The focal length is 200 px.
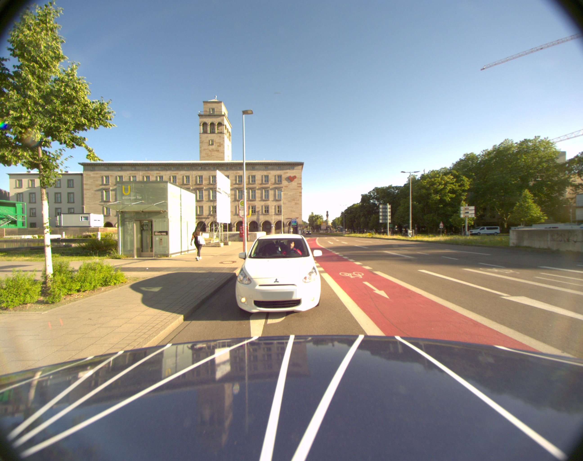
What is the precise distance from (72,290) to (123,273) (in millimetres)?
3227

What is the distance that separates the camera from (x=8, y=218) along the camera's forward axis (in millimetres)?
45629

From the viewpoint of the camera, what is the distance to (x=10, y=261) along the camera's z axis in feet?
34.2

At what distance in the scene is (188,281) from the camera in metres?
6.60

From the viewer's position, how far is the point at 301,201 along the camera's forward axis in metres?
56.1

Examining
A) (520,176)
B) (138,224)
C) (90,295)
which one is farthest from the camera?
(520,176)

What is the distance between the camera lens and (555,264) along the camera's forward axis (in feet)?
26.5

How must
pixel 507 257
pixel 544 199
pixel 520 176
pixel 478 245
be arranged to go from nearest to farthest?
pixel 507 257 → pixel 478 245 → pixel 544 199 → pixel 520 176

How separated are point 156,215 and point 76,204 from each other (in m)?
72.1

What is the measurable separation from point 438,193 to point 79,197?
331 feet

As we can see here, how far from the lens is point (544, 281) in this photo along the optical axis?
5790 mm

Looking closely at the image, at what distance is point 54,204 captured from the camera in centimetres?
5826

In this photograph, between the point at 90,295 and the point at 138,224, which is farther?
the point at 138,224

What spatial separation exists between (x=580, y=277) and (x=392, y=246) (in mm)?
11564

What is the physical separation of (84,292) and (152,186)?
26.3ft

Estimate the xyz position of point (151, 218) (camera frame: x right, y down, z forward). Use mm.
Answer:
(-7796, -792, 11313)

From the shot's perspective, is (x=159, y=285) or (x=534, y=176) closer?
(x=159, y=285)

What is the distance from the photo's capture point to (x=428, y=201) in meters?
58.3

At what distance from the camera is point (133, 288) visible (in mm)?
5827

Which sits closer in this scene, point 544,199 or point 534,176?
point 544,199

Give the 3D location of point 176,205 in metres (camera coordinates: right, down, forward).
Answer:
(-6.95, -1.66, 12.29)

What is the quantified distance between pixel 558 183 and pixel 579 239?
6370 cm

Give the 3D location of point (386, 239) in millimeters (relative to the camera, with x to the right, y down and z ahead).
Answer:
(12743, 894, 27941)
